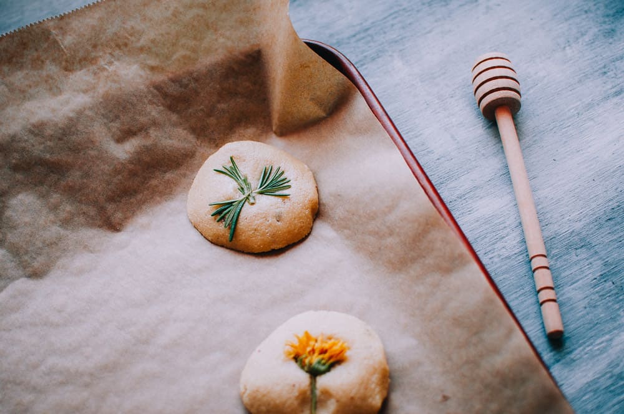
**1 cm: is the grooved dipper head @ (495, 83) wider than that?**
Yep

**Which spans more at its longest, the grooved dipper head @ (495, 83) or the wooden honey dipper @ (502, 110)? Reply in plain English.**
Going with the wooden honey dipper.

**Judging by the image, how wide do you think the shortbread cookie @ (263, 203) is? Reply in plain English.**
It's about 6.8 cm across.

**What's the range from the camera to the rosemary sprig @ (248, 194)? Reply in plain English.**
It's roughly 29.5 cm from the lens.

